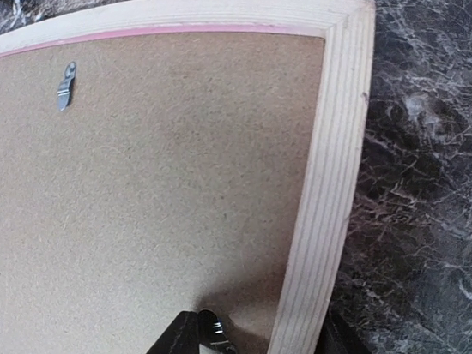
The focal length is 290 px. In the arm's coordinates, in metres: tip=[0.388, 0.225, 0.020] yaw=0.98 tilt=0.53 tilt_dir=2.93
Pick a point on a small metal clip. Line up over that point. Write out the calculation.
Small metal clip: pixel (65, 86)
Going straight down, the gripper lands at: (259, 322)
Gap right in the image ≈ -0.097 m
Gap up in the image ≈ 0.098 m
Image right, in the arm's axes = (cos(yaw), sin(yaw)) = (cos(0.98), sin(0.98)) = (0.557, 0.830)
Image up, in the arm's axes = (-sin(yaw), cos(yaw)) = (-0.830, 0.557)
Move = gap right * image right + gap up * image up = -0.097 * (0.557, 0.830) + 0.098 * (-0.830, 0.557) = (-0.135, -0.026) m
Goal = tip + move = (0.388, 0.225) + (-0.135, -0.026) = (0.253, 0.199) m
Length of the move = sqrt((-0.135)^2 + (-0.026)^2) = 0.137 m
Lined up before the move (within 0.02 m)? 0.137 >= 0.02, so no
